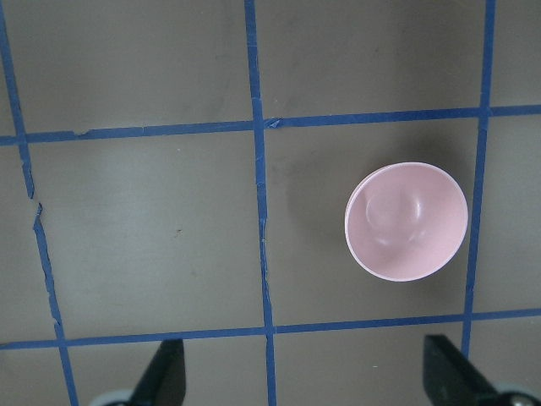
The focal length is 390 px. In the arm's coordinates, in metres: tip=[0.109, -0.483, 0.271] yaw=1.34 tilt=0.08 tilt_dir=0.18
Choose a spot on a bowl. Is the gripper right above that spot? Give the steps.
Bowl: pixel (407, 211)
Going straight down, the gripper lands at: (277, 214)
Gap right in the image ≈ 0.140 m
Gap up in the image ≈ -0.001 m
Image right, in the arm's axes = (cos(yaw), sin(yaw)) = (cos(1.34), sin(1.34)) = (0.229, 0.973)
Image up, in the arm's axes = (-sin(yaw), cos(yaw)) = (-0.973, 0.229)
Move = gap right · image right + gap up · image up = 0.140 · (0.229, 0.973) + (-0.001) · (-0.973, 0.229) = (0.033, 0.136) m
New position = tip + move = (0.109, -0.483) + (0.033, 0.136) = (0.142, -0.347) m
Distance to move = √(0.033² + 0.136²) = 0.140 m
Lined up (within 0.02 m)? 0.140 ≥ 0.02, so no
